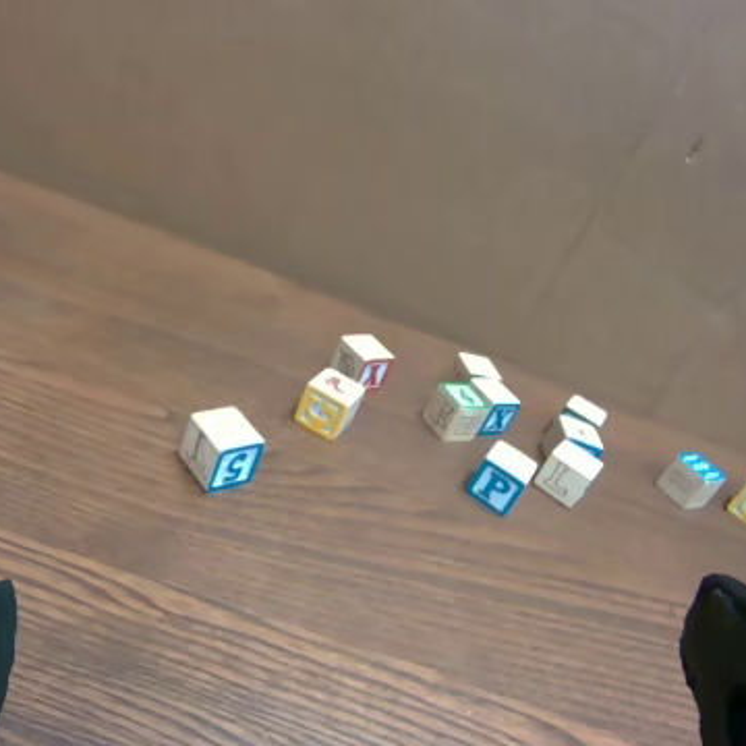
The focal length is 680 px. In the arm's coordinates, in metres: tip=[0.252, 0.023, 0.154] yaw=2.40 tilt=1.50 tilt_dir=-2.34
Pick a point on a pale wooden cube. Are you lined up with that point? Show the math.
Pale wooden cube: pixel (222, 448)
Spot straight below the gripper: below the image
Gap right in the image ~ -0.003 m
Gap up in the image ~ 0.209 m
Image right, in the arm's axes = (cos(yaw), sin(yaw)) = (cos(2.40), sin(2.40)) = (-0.737, 0.675)
Image up, in the arm's axes = (-sin(yaw), cos(yaw)) = (-0.675, -0.737)
Move = gap right * image right + gap up * image up = -0.003 * (-0.737, 0.675) + 0.209 * (-0.675, -0.737) = (-0.139, -0.156) m
Target = tip + move = (0.252, 0.023) + (-0.139, -0.156) = (0.113, -0.133) m
Length of the move = sqrt((-0.139)**2 + (-0.156)**2) = 0.209 m
Lined up (within 0.02 m)? 0.209 >= 0.02, so no
